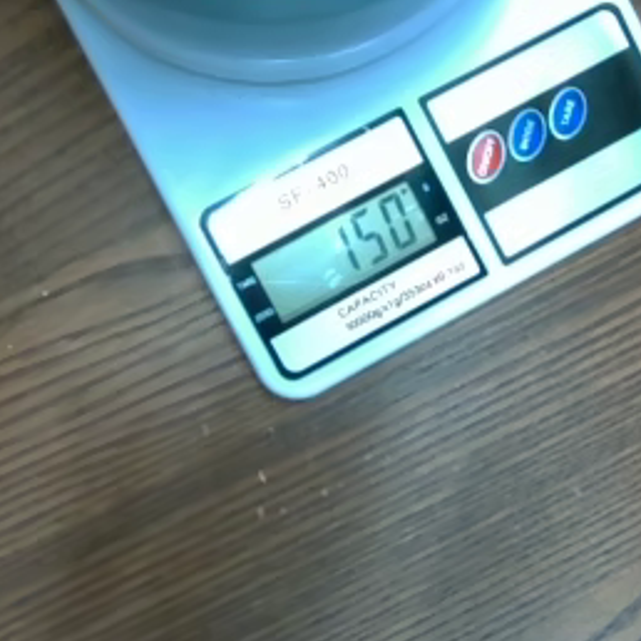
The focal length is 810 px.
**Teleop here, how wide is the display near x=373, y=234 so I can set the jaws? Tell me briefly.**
Width-wise, the display near x=373, y=234 comes in at 0.8 inches.

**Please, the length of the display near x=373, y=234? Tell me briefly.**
Measured end to end, the display near x=373, y=234 is approximately 2.0 inches.

